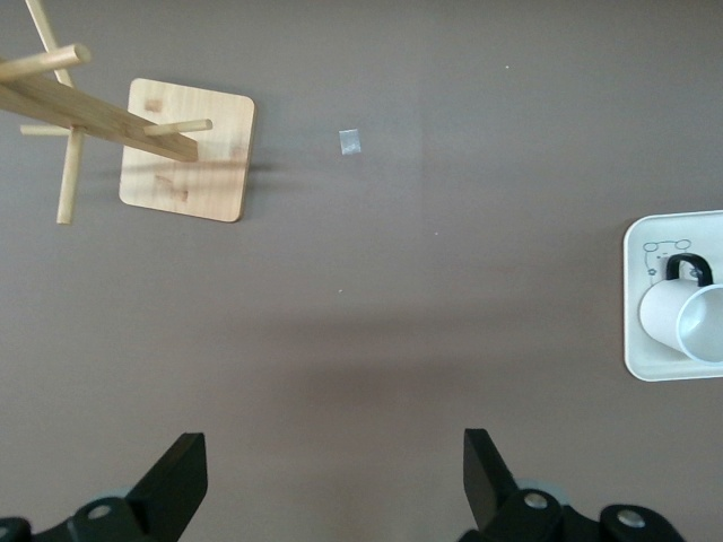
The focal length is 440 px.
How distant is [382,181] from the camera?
1.850 feet

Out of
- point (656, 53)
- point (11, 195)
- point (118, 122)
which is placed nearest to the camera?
point (118, 122)

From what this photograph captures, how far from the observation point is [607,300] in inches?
22.52

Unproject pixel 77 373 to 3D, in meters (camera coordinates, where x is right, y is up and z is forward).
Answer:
(-0.403, -0.136, 0.608)

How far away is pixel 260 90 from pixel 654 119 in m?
0.498

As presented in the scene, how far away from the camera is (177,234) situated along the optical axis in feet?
1.907

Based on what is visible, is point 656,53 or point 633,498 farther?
point 633,498

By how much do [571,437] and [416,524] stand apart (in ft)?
0.812

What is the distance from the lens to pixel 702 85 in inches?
21.14

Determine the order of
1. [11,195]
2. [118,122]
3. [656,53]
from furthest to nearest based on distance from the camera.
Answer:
[11,195]
[656,53]
[118,122]

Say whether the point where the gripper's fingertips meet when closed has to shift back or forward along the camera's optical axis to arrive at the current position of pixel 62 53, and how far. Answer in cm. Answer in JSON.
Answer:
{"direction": "forward", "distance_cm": 7.4}

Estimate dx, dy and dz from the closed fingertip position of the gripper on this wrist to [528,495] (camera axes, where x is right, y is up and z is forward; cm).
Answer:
(5.0, 0.8, -5.7)

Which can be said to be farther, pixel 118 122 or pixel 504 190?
pixel 504 190

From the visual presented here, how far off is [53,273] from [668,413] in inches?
33.74

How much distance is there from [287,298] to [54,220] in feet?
1.088

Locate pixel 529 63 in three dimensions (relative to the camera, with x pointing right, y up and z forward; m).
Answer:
(0.205, 0.264, 0.541)

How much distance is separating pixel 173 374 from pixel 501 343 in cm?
44.9

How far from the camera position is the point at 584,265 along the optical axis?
56.8cm

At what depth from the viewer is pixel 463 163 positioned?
55.8 centimetres

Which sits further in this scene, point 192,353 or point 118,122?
point 192,353

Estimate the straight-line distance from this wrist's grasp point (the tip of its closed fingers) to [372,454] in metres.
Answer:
0.480

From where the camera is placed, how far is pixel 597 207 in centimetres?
55.9

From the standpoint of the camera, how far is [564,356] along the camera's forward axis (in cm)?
58.2

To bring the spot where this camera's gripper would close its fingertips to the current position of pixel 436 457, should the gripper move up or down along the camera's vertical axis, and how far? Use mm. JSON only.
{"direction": "down", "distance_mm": 190}

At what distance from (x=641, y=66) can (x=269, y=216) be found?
0.503 meters

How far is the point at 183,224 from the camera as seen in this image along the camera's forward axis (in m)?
0.579

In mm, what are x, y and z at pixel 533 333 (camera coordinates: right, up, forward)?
(224, -77, 580)
